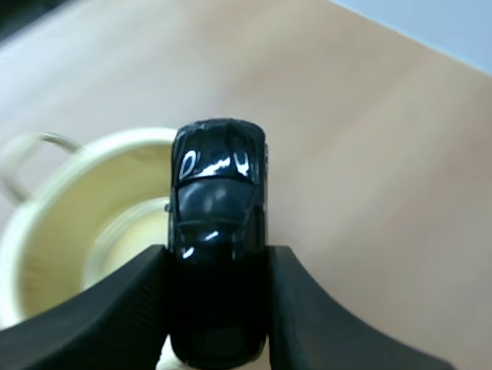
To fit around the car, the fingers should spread 3 centimetres.
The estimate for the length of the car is 7 centimetres.
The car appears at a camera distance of 11 centimetres.
